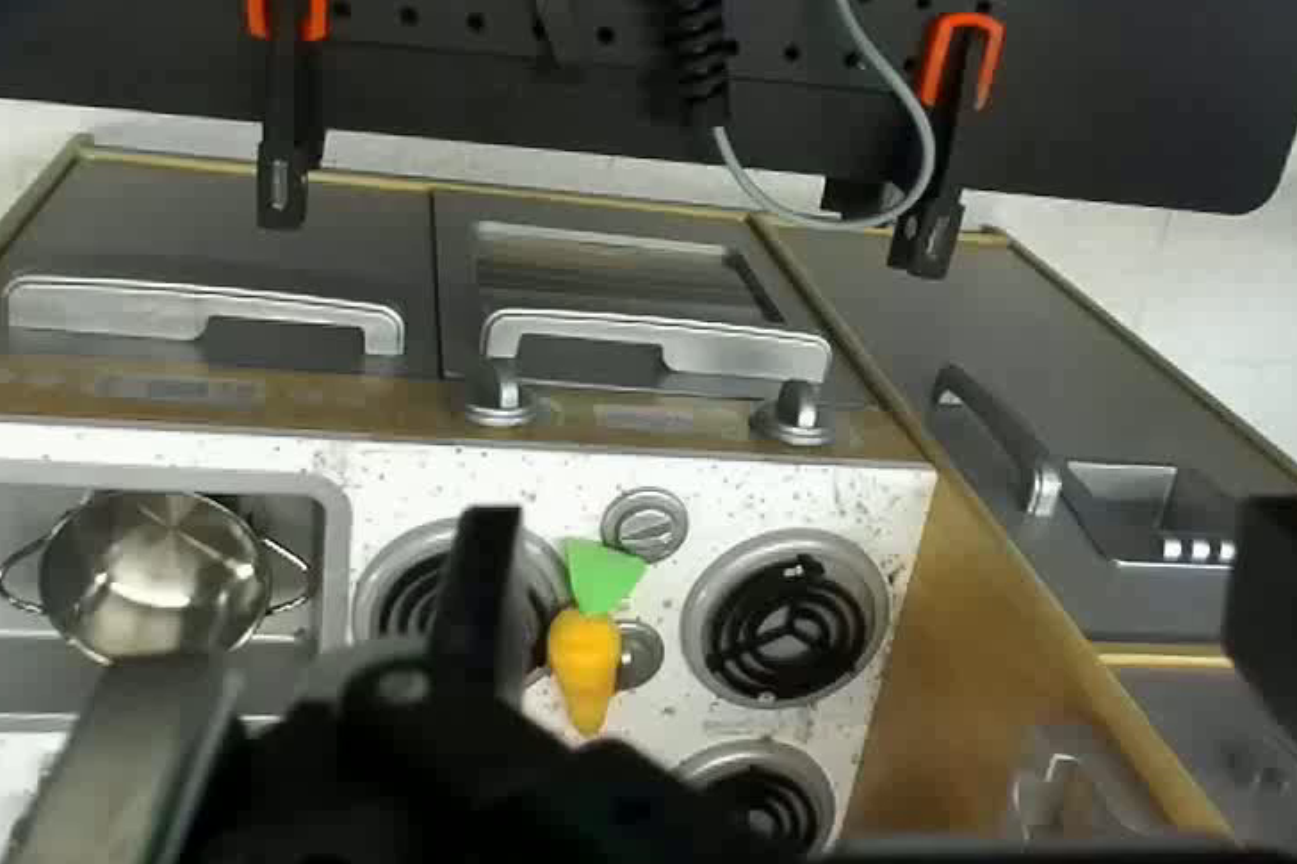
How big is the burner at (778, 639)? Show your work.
True size ≈ 9.8 cm
Opposite edges: (720, 683), (847, 588)
Size in the image = √((847 − 720)² + (683 − 588)²) = 159 px
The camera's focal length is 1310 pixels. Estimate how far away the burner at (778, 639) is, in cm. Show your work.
Depth = focal length × true size / size in the image = 1310 × 9.8 / 159 = 80.7 cm
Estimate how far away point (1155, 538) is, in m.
0.743
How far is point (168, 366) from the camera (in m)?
0.788
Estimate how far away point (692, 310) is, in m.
0.986
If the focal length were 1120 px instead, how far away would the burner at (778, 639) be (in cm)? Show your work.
Depth = focal length × true size / size in the image = 1120 × 9.8 / 159 = 69.0 cm
